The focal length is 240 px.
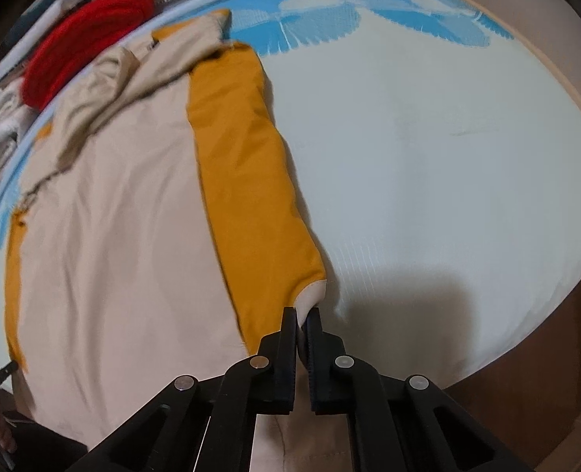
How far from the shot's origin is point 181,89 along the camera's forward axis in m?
0.254

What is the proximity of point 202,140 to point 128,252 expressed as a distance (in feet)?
0.406

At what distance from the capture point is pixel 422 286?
0.476 feet

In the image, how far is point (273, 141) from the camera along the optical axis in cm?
18.5

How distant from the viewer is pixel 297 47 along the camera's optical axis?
0.829ft

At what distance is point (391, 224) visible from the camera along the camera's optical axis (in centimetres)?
16.1

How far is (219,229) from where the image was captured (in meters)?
0.174

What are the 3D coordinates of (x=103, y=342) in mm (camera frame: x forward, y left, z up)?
(165, 183, -98)

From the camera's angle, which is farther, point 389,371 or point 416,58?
point 416,58

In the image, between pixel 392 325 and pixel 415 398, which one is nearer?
pixel 415 398

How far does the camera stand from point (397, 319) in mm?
141

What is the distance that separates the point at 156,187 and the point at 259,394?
205mm

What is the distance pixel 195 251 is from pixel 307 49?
0.283m

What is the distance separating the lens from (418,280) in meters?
0.147

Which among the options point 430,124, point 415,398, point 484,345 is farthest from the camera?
point 430,124

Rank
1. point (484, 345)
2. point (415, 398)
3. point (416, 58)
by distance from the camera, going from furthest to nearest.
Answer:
point (416, 58) > point (484, 345) > point (415, 398)

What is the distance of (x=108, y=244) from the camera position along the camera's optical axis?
0.193 meters

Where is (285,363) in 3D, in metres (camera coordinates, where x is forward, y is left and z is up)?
(0.080, 0.002, -0.046)

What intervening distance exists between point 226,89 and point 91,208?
204mm

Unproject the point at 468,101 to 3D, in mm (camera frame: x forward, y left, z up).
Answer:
(190, -202, 160)

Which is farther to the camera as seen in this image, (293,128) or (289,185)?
(293,128)

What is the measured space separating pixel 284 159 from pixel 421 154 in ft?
0.378

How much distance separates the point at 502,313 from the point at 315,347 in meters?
0.159
